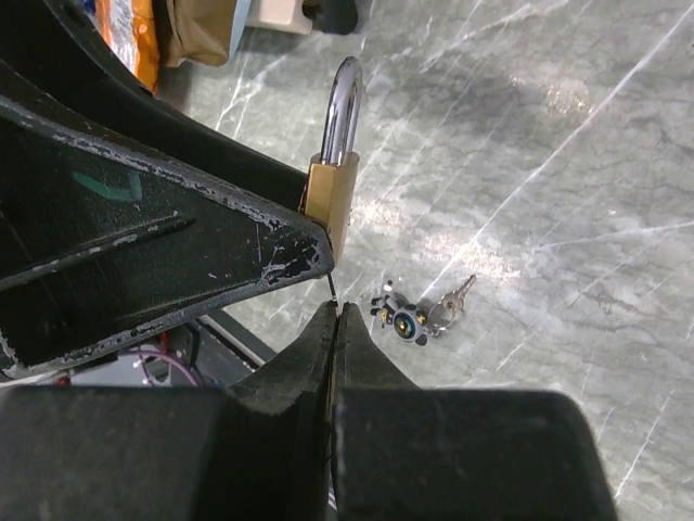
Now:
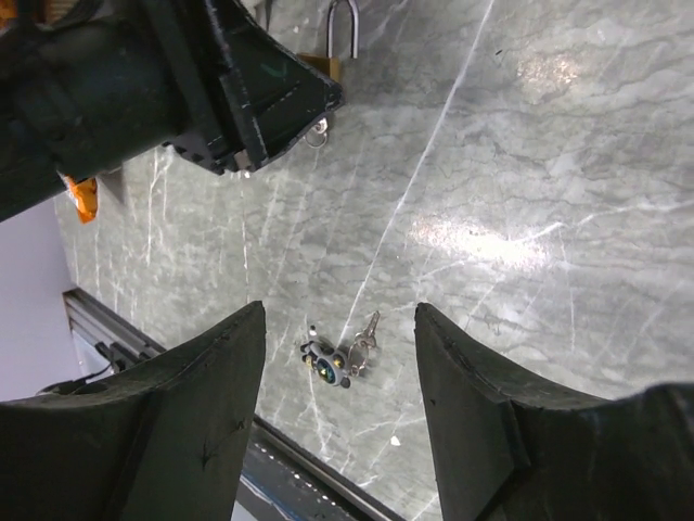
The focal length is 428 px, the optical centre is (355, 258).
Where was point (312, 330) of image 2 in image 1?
[388, 285]
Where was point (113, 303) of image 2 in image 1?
hidden
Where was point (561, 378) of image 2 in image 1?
[665, 362]
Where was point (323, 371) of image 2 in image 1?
[402, 325]
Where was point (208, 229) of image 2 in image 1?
hidden
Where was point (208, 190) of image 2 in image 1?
[299, 126]
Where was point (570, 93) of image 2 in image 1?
out of view
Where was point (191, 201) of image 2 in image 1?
[272, 134]
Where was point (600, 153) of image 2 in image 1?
out of view
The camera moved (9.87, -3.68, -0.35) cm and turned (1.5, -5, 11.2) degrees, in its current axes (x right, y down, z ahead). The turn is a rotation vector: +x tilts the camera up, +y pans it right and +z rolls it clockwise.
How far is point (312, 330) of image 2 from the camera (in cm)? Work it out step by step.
Match in image 1: (388, 285)
Lens distortion: small
With the camera's turn undone = (388, 285) rotated by (-1.5, 5, -11.2) degrees = (432, 286)
Shift in x = 432 − 312 = 120 px
Pixels from centre = 432 − 355 = 77 px
Depth = (focal length × move right − pixels from centre × move ahead) / shift = (428 × 9.87 − 77 × (-0.35)) / 120 = (4224.36 − (-26.95)) / 120 = 4251.31 / 120 = 35.4 cm
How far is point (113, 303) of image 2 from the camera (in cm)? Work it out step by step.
Match in image 1: hidden, so can't triangulate
Estimated depth ≈ 63.9 cm
